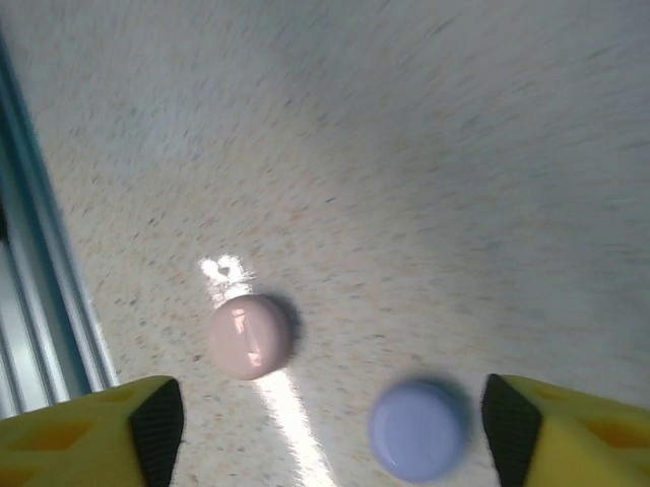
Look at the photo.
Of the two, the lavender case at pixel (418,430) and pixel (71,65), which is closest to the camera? The lavender case at pixel (418,430)
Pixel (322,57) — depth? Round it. About 26cm
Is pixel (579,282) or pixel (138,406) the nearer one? Pixel (138,406)
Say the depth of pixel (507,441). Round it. About 8cm
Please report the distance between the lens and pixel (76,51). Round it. About 32cm
